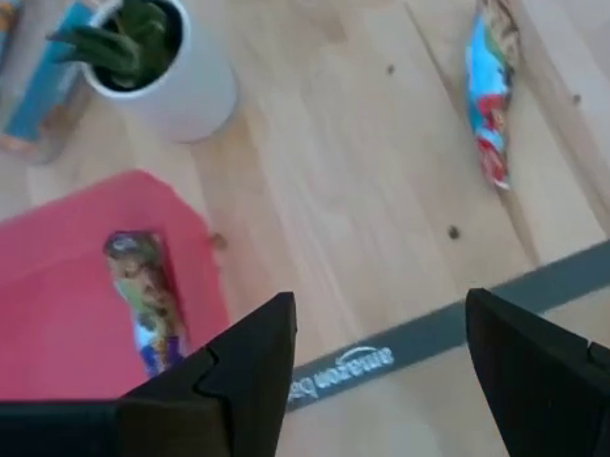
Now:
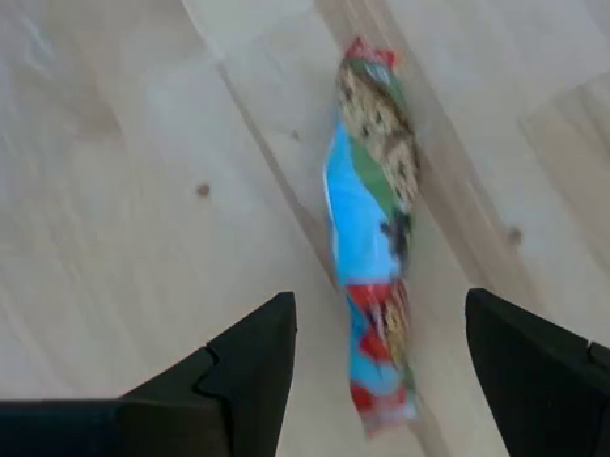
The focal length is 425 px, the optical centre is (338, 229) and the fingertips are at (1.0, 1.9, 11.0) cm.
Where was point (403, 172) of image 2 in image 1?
[512, 50]
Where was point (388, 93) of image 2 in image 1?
[506, 8]
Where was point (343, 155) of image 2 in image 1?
[480, 36]
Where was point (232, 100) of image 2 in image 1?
[411, 20]
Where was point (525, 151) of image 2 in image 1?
[586, 52]
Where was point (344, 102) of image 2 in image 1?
[483, 6]
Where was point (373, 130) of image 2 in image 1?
[497, 23]
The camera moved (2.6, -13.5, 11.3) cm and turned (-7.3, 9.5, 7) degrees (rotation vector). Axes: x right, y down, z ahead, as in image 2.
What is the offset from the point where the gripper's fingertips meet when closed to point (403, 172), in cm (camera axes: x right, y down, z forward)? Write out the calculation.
In image 1: (512, 50)
Lens distortion: small
Corrected for the turn = (512, 50) rotated by (7.3, -9.5, -7) degrees = (417, -23)
Parallax in y = -23 - 172 = -195 px
Pixels from centre = -23 - 229 = -252 px
Depth = (focal length × move down - pixels from centre × move ahead) / parallax = (425 × (-13.5) - (-252) × 11.3) / (-195) = (-5737.5 - (-2847.6)) / (-195) = -2889.9 / (-195) = 14.8 cm
Right of the camera = (x - centre x) × depth / focal length = (403 - 338) × 14.8 / 425 = 2.3 cm
Down from the camera = (y - centre y) × depth / focal length = (172 - 229) × 14.8 / 425 = -2.0 cm
Offset = (right, down, depth) - fingertips = (2.3, -2.0, 14.8) - (1.0, 1.9, 11.0) = (1.3, -3.9, 3.8) cm
Would the fingertips close on that exact spot? no
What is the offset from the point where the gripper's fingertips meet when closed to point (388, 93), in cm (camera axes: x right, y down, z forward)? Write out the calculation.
In image 1: (506, 8)
Lens distortion: small
Corrected for the turn = (506, 8) rotated by (7.3, -9.5, -7) degrees = (407, -69)
Parallax in y = -69 - 93 = -162 px
Pixels from centre = -69 - 229 = -298 px
Depth = (focal length × move down - pixels from centre × move ahead) / parallax = (425 × (-13.5) - (-298) × 11.3) / (-162) = (-5737.5 - (-3367.4)) / (-162) = -2370.1 / (-162) = 14.6 cm
Right of the camera = (x - centre x) × depth / focal length = (388 - 338) × 14.6 / 425 = 1.7 cm
Down from the camera = (y - centre y) × depth / focal length = (93 - 229) × 14.6 / 425 = -4.7 cm
Offset = (right, down, depth) - fingertips = (1.7, -4.7, 14.6) - (1.0, 1.9, 11.0) = (0.7, -6.6, 3.6) cm
Would the fingertips close on that exact spot? no
